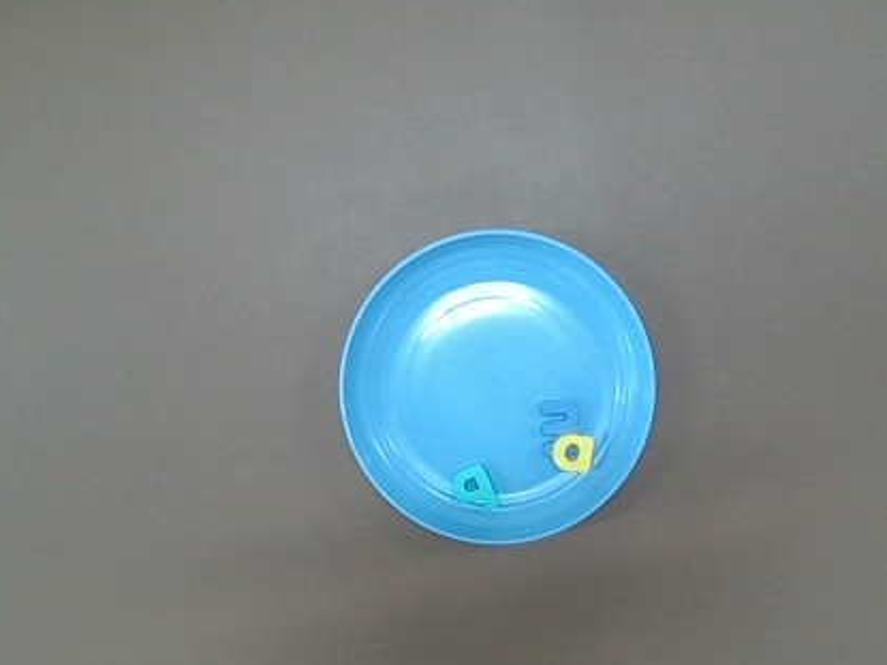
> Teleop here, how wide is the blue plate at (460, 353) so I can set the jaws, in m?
0.200 meters
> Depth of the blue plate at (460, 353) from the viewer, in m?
0.535 meters
